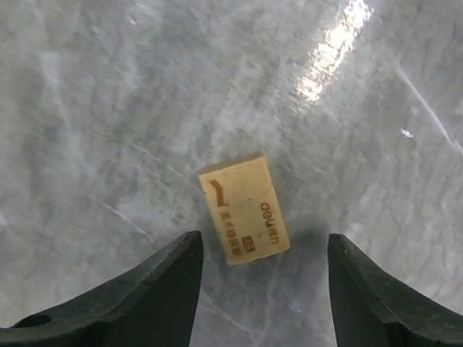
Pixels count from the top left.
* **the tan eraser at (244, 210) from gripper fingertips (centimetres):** 1.6
